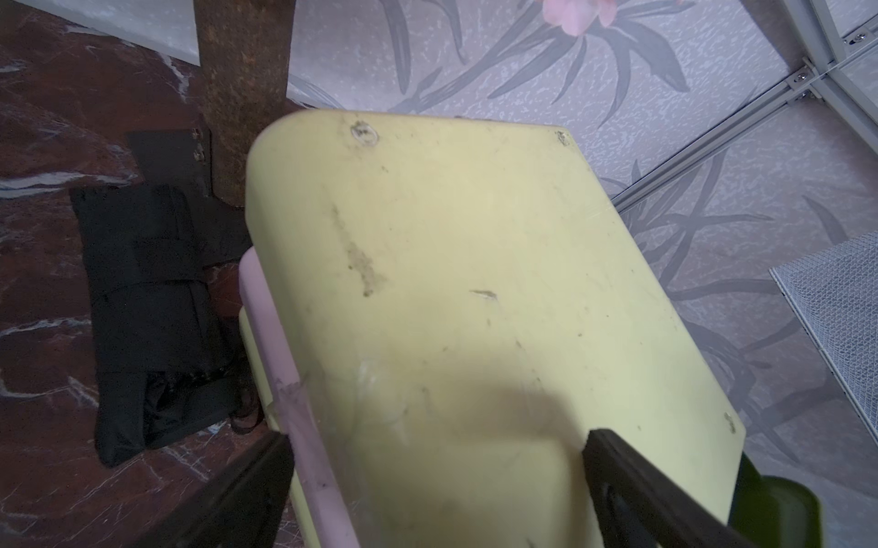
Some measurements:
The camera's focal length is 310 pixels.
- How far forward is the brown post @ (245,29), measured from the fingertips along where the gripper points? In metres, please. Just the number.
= 0.150
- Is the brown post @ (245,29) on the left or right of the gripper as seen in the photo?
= left
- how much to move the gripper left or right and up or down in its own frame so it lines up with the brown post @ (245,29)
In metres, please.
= left: 0.108, up: 0.125
